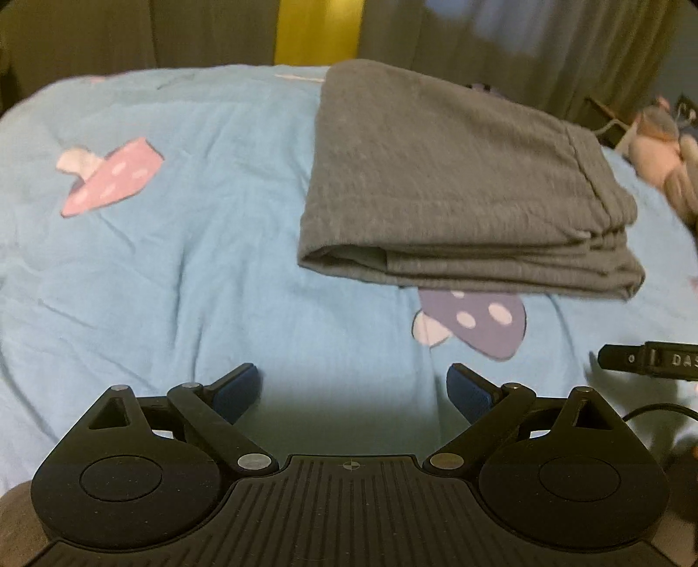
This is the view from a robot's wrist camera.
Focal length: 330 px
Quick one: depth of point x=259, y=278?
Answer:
The depth is 0.19 m.
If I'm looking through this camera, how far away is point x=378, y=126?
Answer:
The depth is 0.23 m.
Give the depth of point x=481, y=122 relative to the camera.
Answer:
Roughly 0.26 m.
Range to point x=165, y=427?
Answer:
Roughly 0.08 m from the viewpoint.
